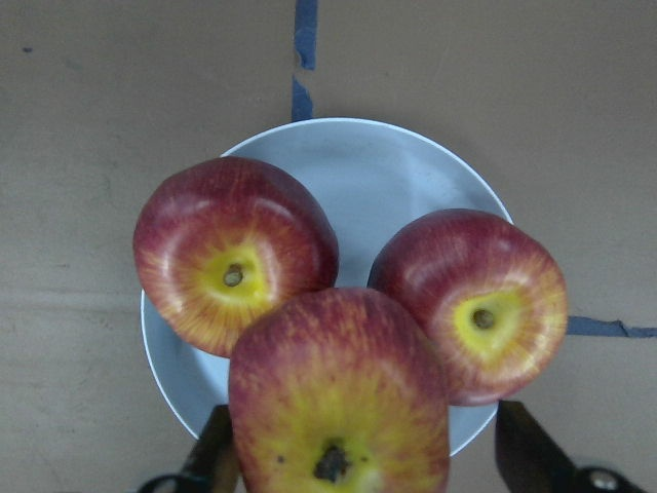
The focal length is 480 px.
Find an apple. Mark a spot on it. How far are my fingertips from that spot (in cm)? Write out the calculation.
Where the fingertips would meet: at (366, 419), depth: about 16.0 cm
Apple: at (339, 400), depth: about 11.5 cm
Ahead = object depth - fingertip depth = 11.5 - 16.0 = -4.5 cm
Right of the fingertips: about -1.0 cm
Down from the fingertips: about -2.1 cm
Total distance = sqrt(ahead^2 + right^2 + down^2) = sqrt((-4.5)^2 + (-1.0)^2 + (-2.1)^2) = 5.1 cm
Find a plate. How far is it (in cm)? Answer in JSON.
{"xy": [377, 175], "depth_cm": 22.7}
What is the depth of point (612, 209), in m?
0.238
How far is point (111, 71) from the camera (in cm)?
22.0
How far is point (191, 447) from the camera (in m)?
0.122
